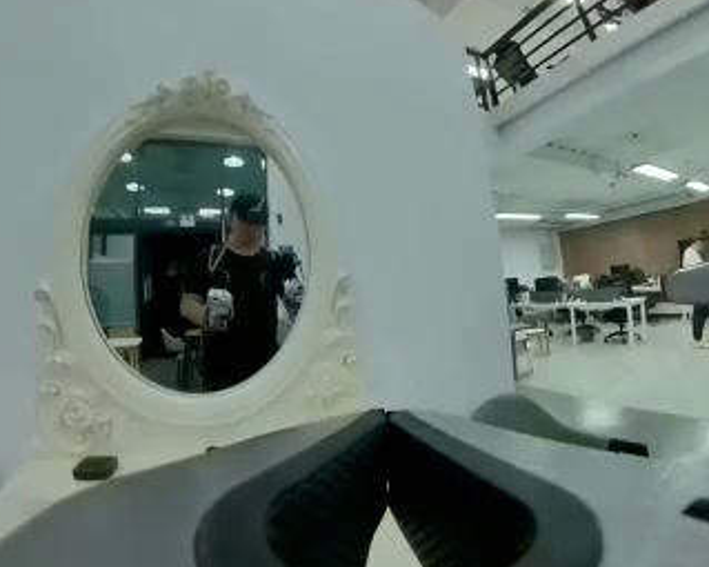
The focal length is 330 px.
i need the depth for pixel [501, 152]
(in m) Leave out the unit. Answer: 3.018
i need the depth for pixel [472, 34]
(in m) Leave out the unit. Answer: 4.170
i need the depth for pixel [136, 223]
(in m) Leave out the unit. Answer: 0.596
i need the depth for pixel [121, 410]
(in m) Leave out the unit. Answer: 0.533
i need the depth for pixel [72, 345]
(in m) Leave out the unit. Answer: 0.505
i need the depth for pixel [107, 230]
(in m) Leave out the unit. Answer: 0.569
